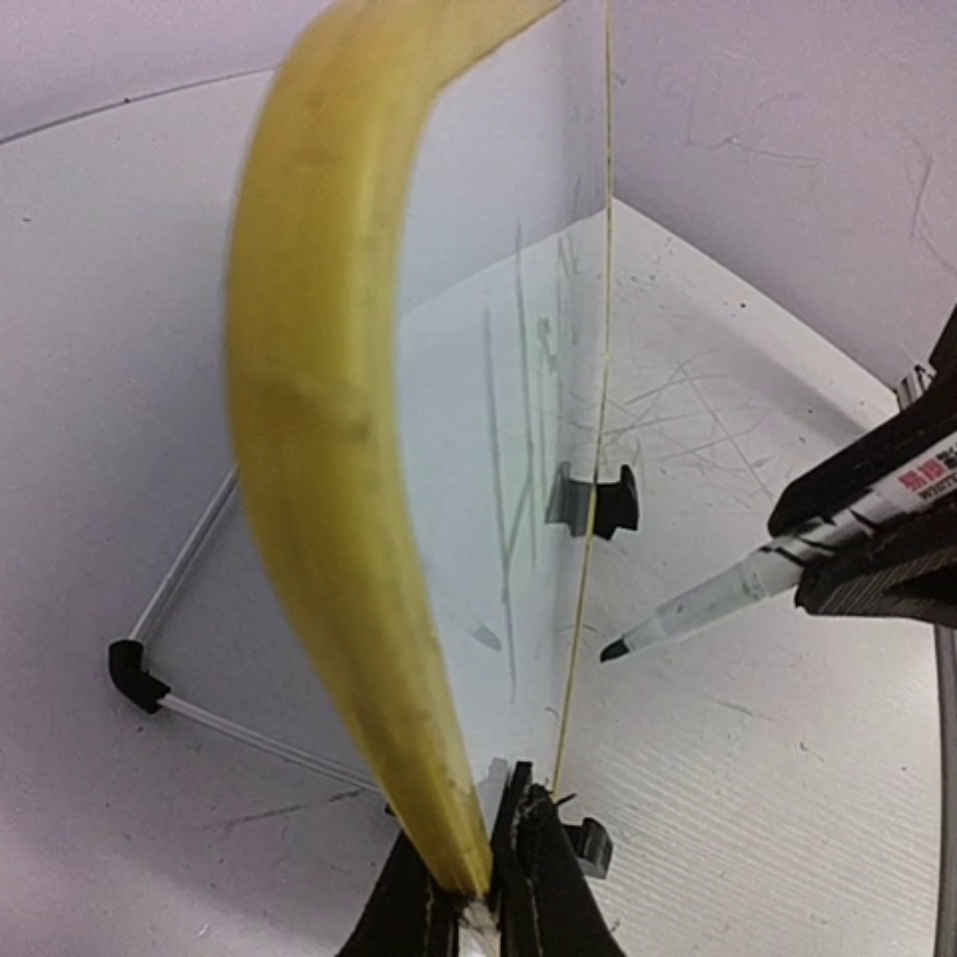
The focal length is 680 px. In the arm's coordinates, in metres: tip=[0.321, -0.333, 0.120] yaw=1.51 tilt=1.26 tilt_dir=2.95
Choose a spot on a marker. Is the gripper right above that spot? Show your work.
Marker: pixel (882, 507)
Spot straight below the gripper: (345, 902)
Offset right in the image ≈ 0.061 m
Offset up in the image ≈ 0.043 m
Image right, in the arm's axes = (cos(yaw), sin(yaw)) = (cos(1.51), sin(1.51)) = (0.061, 0.998)
Image up, in the arm's axes = (-sin(yaw), cos(yaw)) = (-0.998, 0.061)
Move = offset right * image right + offset up * image up = 0.061 * (0.061, 0.998) + 0.043 * (-0.998, 0.061) = (-0.039, 0.064) m
Goal = tip + move = (0.321, -0.333) + (-0.039, 0.064) = (0.282, -0.269) m
Distance to move = sqrt((-0.039)^2 + 0.064^2) = 0.075 m
Lined up (within 0.02 m)? 0.075 >= 0.02, so no
